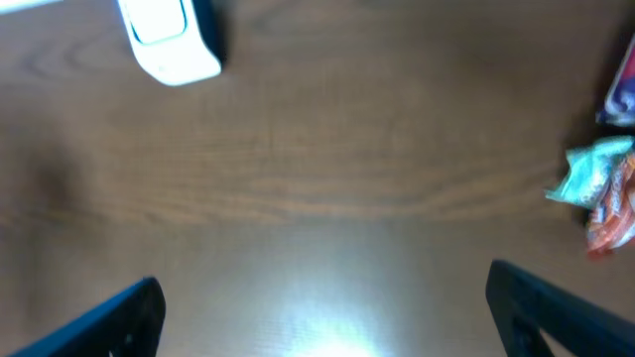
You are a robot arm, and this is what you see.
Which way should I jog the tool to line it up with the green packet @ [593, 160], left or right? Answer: The answer is right.
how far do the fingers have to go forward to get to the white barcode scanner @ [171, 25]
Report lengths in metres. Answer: It's 0.31m.
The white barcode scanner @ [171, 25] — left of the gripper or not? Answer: Yep.
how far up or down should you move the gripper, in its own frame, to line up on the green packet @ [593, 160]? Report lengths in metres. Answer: It's 0.03m down in the gripper's frame.
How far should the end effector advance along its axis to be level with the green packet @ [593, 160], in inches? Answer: It's 7in.
